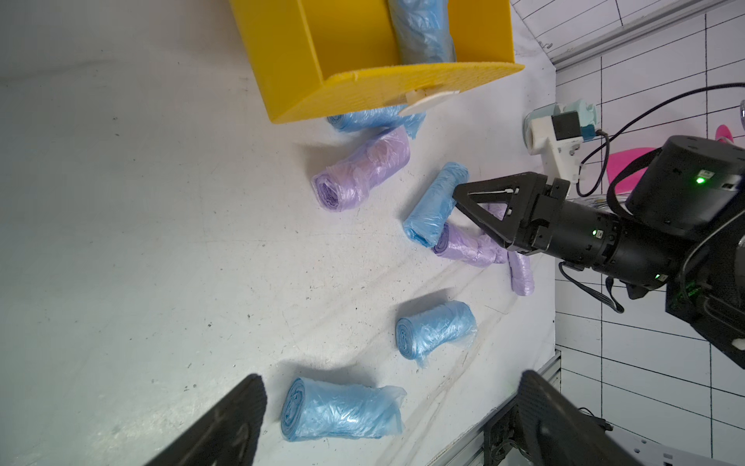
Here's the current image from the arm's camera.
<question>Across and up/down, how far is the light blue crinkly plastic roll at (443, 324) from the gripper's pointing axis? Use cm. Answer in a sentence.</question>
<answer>Move the gripper 6.8 cm to the right and 13.4 cm down.</answer>
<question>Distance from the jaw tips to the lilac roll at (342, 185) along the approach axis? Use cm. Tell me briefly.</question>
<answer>14.1 cm forward.</answer>
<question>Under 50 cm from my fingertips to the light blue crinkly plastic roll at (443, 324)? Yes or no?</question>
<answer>Yes.</answer>
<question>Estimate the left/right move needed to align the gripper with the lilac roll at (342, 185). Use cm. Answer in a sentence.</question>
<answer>My estimate is 3.3 cm to the left.</answer>
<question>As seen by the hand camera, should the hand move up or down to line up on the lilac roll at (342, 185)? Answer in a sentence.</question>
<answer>Go up.</answer>
